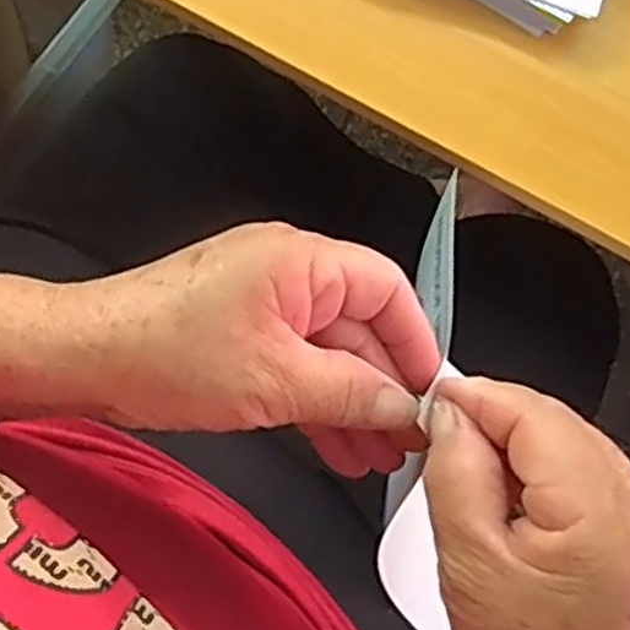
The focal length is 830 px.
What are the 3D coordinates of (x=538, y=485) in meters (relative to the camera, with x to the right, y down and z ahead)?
(0.057, 0.043, 0.226)

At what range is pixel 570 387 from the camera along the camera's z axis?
51.8 centimetres

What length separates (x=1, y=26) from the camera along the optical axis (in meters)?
0.660

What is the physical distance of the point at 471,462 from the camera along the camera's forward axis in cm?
24.3

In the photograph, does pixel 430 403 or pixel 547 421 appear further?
pixel 430 403

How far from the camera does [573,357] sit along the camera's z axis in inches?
20.44

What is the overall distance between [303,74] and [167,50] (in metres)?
0.141

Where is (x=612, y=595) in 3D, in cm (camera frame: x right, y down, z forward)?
(7.1, 6.6, 21.5)

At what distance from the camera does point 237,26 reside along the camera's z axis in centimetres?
42.8

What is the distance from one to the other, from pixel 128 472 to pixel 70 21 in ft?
1.736

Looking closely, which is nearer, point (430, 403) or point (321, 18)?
point (430, 403)

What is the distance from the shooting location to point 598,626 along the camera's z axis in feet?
0.708

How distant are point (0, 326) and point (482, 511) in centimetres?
14.3

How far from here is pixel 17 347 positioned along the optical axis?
23.1 cm

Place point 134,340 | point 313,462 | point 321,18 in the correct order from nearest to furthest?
point 134,340, point 321,18, point 313,462

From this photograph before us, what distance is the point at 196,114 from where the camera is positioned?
21.20 inches

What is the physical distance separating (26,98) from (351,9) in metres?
0.379

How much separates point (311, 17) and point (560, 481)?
290 mm

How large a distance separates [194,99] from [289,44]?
0.127m

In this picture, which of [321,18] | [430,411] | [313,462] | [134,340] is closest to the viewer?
[134,340]

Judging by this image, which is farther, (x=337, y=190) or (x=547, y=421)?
(x=337, y=190)

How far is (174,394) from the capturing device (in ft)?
0.757

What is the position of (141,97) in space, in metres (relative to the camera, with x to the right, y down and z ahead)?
(-0.115, -0.144, 0.533)
